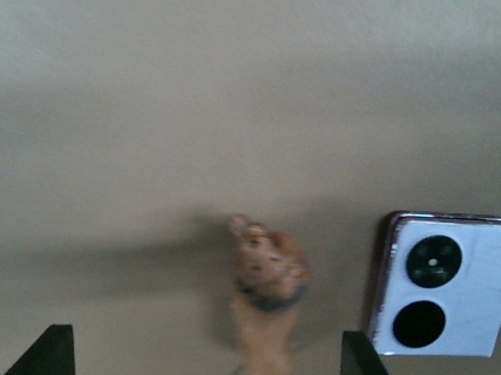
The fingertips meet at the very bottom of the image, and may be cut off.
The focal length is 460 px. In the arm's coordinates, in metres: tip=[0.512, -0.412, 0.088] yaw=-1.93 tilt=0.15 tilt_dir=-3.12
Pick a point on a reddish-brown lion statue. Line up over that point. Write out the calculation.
Reddish-brown lion statue: pixel (266, 302)
Going straight down, the gripper lands at: (209, 259)
Gap right in the picture ≈ 0.025 m
Gap up in the picture ≈ 0.005 m (as if seen from straight overhead; perspective puts the point's pixel below the landing spot)
Picture right, in the arm's axes = (cos(yaw), sin(yaw)) = (cos(-1.93), sin(-1.93)) = (-0.352, -0.936)
Picture up, in the arm's axes = (-sin(yaw), cos(yaw)) = (0.936, -0.352)
Move = gap right · picture right + gap up · picture up = 0.025 · (-0.352, -0.936) + 0.005 · (0.936, -0.352) = (-0.004, -0.025) m
New position = tip + move = (0.512, -0.412) + (-0.004, -0.025) = (0.508, -0.437) m
Length of the move = √((-0.004)² + (-0.025)²) = 0.025 m
Lined up already (within 0.02 m)? 0.025 ≥ 0.02, so no
